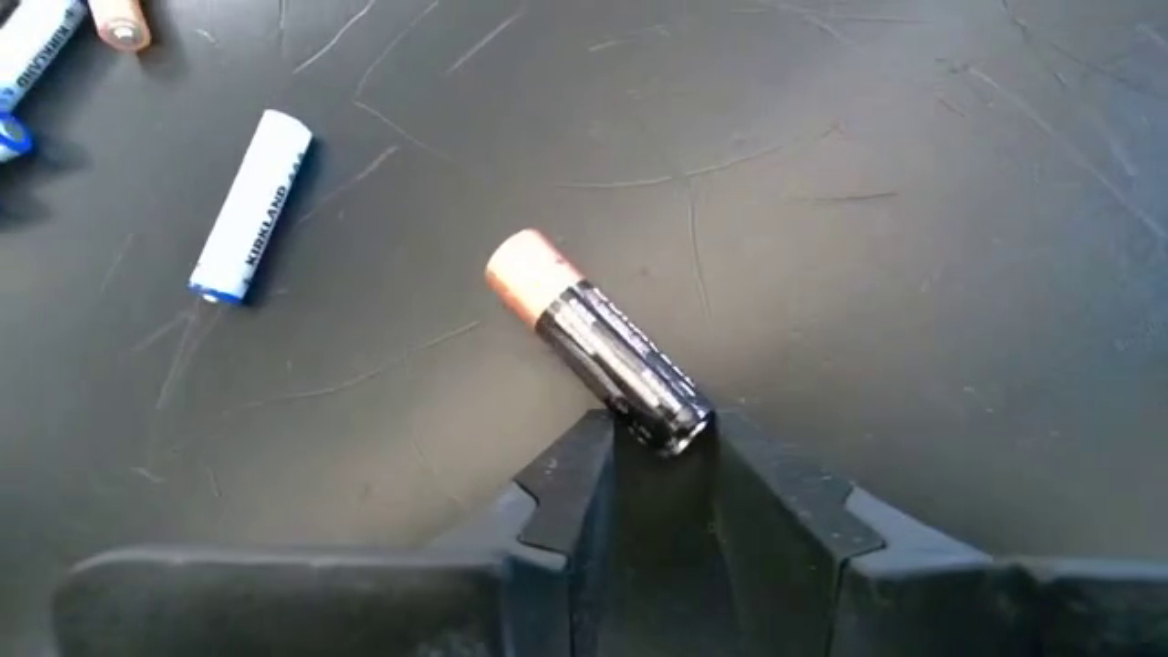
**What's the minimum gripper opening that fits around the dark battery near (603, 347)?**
0.014 m

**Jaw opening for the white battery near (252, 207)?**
0.011 m

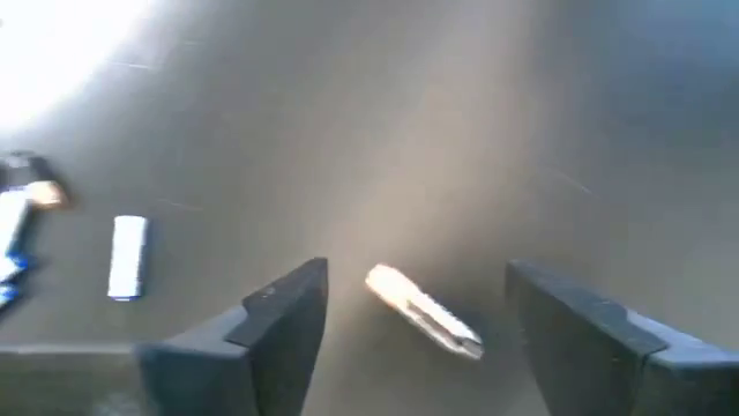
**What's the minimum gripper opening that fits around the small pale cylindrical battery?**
0.014 m

